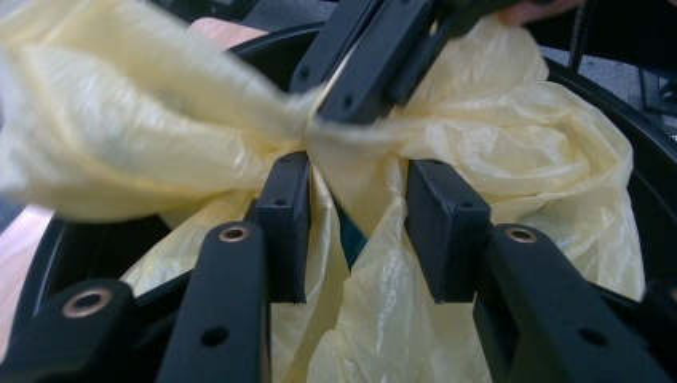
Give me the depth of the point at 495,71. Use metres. The camera is 0.117 m from the point at 495,71.
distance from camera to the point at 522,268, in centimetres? Maybe 6.2 cm.
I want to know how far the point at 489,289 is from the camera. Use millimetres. I'd say 72 mm.
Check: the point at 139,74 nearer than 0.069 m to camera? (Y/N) N.
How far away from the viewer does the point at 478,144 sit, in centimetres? Somewhere near 11.0 cm.
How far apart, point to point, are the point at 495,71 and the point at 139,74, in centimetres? About 11.4 cm.
